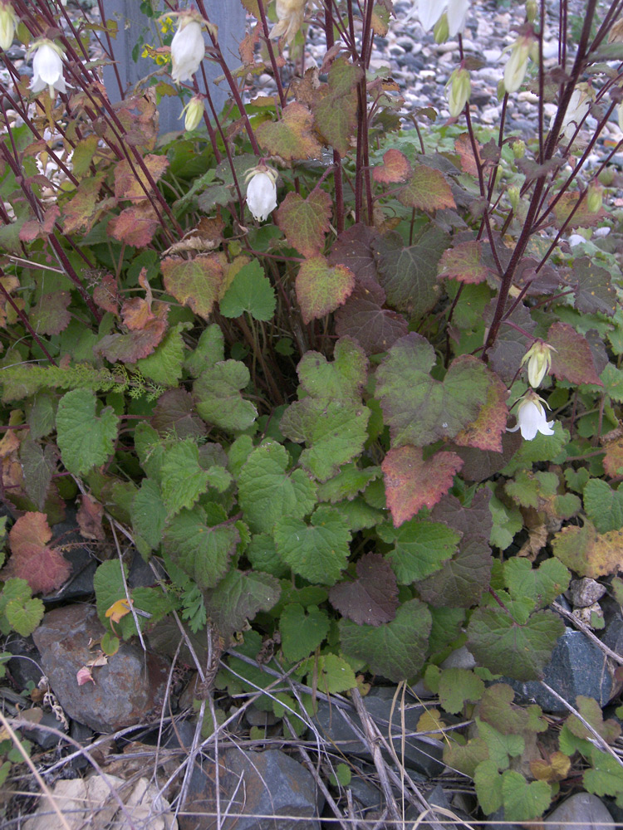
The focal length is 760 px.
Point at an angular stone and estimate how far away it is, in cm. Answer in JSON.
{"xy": [112, 680], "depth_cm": 65.9}
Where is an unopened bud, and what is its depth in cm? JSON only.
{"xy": [517, 64], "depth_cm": 49.9}
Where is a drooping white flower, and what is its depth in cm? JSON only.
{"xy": [187, 49], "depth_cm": 54.0}
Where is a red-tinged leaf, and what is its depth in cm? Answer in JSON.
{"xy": [416, 480], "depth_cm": 60.0}
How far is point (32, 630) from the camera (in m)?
0.685
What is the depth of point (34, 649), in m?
0.696
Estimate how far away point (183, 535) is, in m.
0.626
